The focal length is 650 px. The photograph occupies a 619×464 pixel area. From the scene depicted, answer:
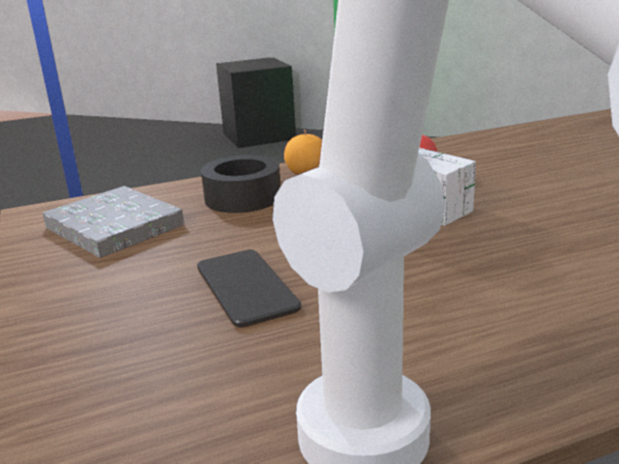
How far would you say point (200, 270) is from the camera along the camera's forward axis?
2.450ft

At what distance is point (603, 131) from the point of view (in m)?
1.178

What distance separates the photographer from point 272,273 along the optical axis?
729 millimetres

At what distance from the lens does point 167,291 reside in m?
0.720

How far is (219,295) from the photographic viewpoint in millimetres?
690

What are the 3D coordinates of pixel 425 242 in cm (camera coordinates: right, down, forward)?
(7.7, 0.7, 43.2)

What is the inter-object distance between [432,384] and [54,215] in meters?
0.572

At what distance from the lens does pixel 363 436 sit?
1.472 ft

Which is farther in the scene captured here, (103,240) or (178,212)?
(178,212)

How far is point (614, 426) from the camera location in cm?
49.5

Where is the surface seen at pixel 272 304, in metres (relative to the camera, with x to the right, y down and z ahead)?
(-0.038, 0.075, 0.666)

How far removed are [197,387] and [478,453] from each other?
9.41 inches

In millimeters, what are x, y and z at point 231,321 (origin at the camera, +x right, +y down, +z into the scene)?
(-78, 89, 651)

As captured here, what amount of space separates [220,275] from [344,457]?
0.332 metres

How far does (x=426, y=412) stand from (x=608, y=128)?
0.926 m

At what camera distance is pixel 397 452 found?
1.451 feet

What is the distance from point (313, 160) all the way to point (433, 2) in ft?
2.221

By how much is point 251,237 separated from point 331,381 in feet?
1.339

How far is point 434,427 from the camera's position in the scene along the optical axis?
0.503m
